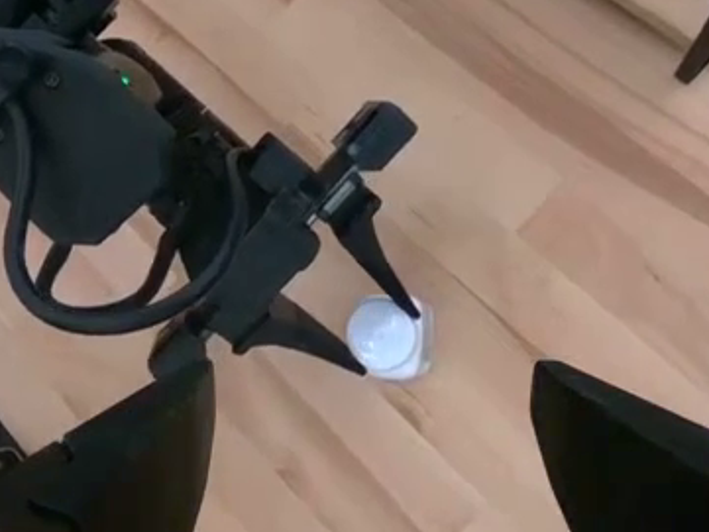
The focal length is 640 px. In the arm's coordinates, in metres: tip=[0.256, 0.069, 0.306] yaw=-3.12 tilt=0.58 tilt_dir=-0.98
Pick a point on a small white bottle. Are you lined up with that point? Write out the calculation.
Small white bottle: at (389, 338)
Spot straight below the gripper: (503, 361)
Error right in the image ~ -0.054 m
Error up in the image ~ 0.012 m
Image right, in the arm's axes = (cos(yaw), sin(yaw)) = (cos(-3.12), sin(-3.12)) = (-1.000, -0.022)
Image up, in the arm's axes = (-sin(yaw), cos(yaw)) = (0.022, -1.000)
Move = error right * image right + error up * image up = -0.054 * (-1.000, -0.022) + 0.012 * (0.022, -1.000) = (0.054, -0.011) m
Goal = tip + move = (0.256, 0.069) + (0.054, -0.011) = (0.310, 0.058) m
Distance to move = sqrt(0.054**2 + (-0.011)**2) = 0.055 m
Lined up (within 0.02 m)? 0.055 >= 0.02, so no
